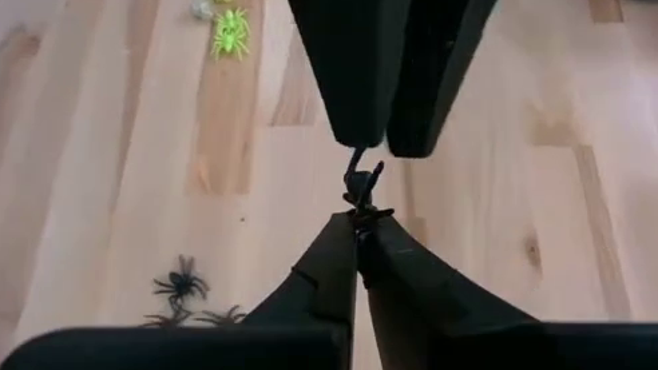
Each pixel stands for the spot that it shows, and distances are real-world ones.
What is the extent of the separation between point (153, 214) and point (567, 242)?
0.254 m

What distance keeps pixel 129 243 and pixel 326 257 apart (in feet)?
0.752

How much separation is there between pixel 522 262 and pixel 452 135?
0.290 feet

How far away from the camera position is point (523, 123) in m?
0.283

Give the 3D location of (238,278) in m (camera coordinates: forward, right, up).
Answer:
(0.261, -0.054, -0.055)

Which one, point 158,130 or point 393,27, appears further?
point 158,130

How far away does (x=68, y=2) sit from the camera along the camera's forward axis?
0.346m

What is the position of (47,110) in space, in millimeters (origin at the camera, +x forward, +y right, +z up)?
(311, -205, 54)

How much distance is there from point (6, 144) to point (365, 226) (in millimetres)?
314

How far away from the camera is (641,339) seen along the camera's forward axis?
36 millimetres

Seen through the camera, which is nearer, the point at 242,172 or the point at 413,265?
the point at 413,265

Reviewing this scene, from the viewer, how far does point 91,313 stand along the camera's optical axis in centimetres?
26.0

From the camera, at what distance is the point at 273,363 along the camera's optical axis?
0.115 ft

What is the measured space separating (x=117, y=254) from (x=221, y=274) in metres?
0.069

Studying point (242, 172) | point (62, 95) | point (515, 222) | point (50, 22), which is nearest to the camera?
point (515, 222)

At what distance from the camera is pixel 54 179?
0.956 ft

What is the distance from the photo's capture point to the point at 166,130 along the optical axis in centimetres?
29.9

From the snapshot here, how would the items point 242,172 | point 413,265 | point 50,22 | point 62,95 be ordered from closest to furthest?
point 413,265 < point 242,172 < point 62,95 < point 50,22

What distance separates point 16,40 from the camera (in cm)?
33.6

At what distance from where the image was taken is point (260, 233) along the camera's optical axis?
0.885 ft

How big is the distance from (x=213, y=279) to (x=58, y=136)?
15.7cm

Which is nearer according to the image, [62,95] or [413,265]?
[413,265]

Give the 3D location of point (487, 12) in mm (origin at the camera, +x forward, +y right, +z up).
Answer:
(107, 40, 43)
